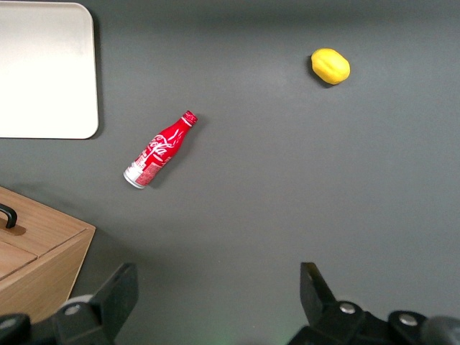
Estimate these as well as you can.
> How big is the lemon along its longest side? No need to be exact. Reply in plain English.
Probably 8 centimetres.
